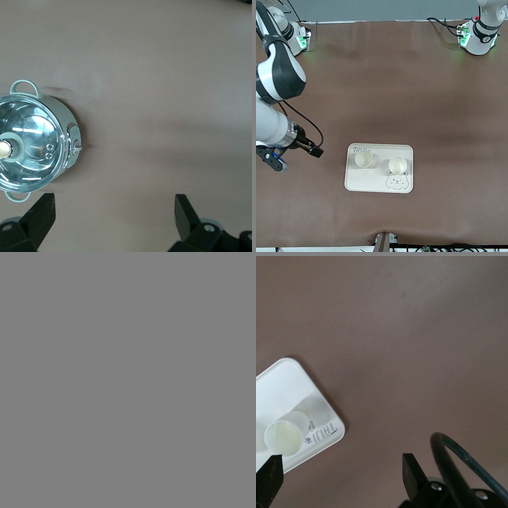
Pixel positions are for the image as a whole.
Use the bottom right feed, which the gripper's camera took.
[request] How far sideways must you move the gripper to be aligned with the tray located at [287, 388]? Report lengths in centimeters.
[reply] 13.7 centimeters to the left, approximately.
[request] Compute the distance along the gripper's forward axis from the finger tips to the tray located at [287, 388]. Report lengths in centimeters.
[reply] Estimated 28.6 centimeters.
